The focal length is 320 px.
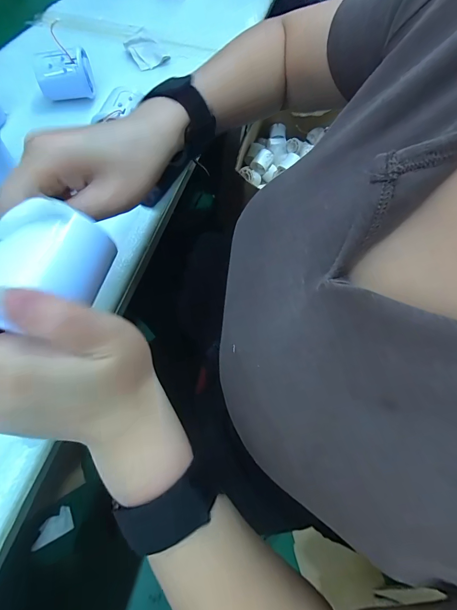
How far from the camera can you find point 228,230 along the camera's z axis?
513mm

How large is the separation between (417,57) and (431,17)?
0.059 ft

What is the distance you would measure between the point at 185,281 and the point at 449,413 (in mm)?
442

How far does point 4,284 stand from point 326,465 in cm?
15.9

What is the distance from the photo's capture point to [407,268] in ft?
0.454

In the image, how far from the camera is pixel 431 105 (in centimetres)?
13.7

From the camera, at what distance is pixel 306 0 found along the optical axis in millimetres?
919

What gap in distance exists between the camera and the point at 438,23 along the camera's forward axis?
13.5 cm

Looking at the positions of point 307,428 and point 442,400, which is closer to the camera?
point 442,400

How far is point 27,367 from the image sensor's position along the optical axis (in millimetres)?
124

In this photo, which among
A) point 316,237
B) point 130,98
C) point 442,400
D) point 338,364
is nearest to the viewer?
point 442,400

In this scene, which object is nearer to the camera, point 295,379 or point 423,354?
point 423,354

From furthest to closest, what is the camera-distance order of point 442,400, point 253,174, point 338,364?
point 253,174 → point 338,364 → point 442,400

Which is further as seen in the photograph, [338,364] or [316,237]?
[316,237]

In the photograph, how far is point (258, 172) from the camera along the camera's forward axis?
34.99 inches

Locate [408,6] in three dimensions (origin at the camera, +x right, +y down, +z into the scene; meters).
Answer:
(0.093, -0.155, 0.146)

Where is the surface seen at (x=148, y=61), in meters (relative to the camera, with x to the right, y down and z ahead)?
(-0.112, -0.344, 0.376)

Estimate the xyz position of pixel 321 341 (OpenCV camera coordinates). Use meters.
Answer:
(0.041, 0.013, 0.154)

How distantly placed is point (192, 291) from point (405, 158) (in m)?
0.434

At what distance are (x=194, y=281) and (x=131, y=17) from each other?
44.1 centimetres

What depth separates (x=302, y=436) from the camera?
159 millimetres

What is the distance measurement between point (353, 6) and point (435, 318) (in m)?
0.206

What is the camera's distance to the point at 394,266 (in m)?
0.143
